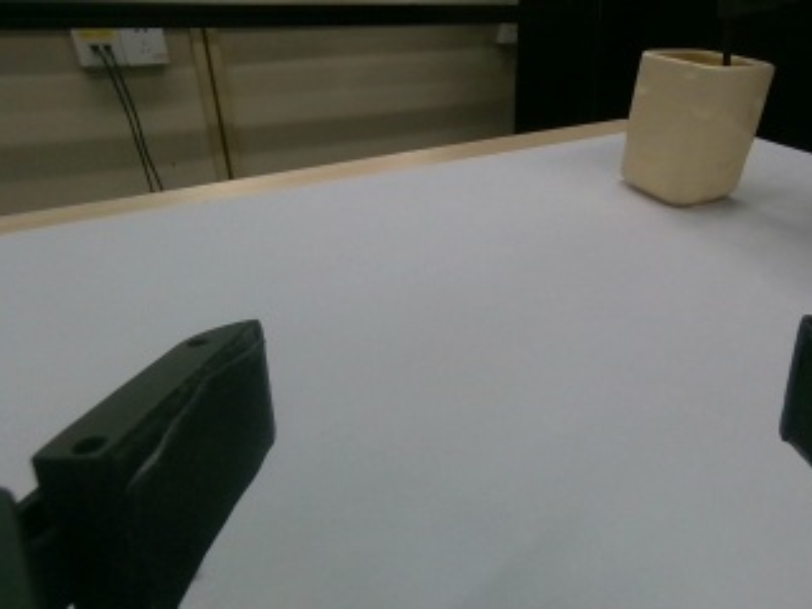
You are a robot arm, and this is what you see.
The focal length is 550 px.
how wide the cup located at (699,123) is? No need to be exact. 10 cm
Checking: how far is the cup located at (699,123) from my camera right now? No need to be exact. 41 cm
